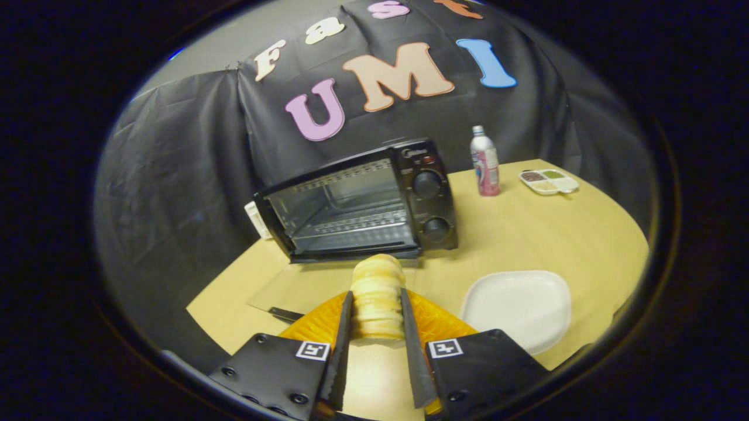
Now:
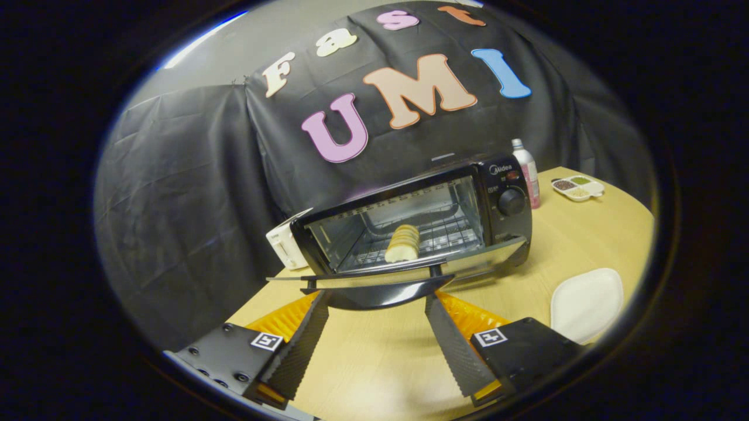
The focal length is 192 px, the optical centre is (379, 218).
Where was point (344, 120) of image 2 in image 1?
[323, 103]
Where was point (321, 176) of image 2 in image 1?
[301, 153]
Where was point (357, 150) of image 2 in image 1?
[334, 130]
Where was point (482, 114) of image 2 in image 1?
[459, 101]
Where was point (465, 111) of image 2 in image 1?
[441, 98]
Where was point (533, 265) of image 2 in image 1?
[466, 252]
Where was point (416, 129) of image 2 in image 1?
[391, 113]
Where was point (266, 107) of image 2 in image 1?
[255, 90]
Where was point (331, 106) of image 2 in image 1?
[312, 90]
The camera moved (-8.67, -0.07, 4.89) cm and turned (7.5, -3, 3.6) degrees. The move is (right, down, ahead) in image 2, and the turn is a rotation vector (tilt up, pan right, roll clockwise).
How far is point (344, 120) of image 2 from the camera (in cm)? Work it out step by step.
Same point in image 1: (323, 103)
Lens distortion: too large to triangulate
Depth by eye ≈ 67.2 cm
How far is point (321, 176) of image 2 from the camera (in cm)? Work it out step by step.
Same point in image 1: (301, 153)
Lens distortion: too large to triangulate
Depth by eye ≈ 82.4 cm
